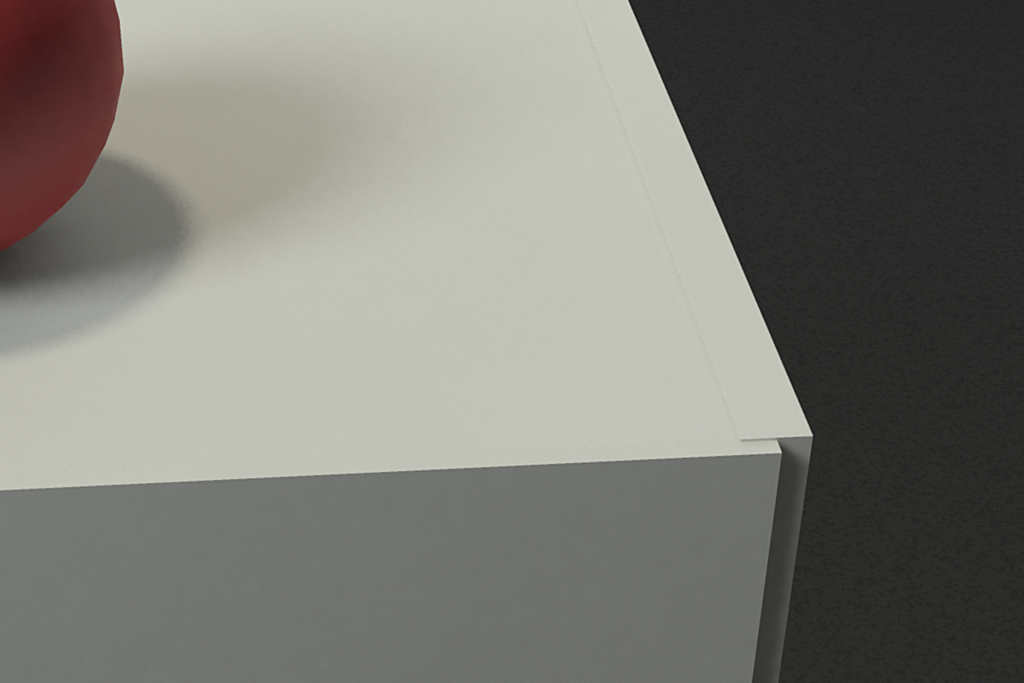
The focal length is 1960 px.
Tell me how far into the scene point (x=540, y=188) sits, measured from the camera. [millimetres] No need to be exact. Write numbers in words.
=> three hundred eighty-six millimetres
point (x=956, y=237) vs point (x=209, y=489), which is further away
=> point (x=956, y=237)
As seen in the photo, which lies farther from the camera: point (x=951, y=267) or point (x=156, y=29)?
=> point (x=951, y=267)
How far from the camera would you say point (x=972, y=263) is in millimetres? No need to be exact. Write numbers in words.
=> one thousand four hundred sixty-two millimetres
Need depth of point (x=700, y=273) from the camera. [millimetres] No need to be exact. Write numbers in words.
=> three hundred fifty-nine millimetres
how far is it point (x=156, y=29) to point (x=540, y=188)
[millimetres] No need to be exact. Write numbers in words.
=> one hundred eleven millimetres
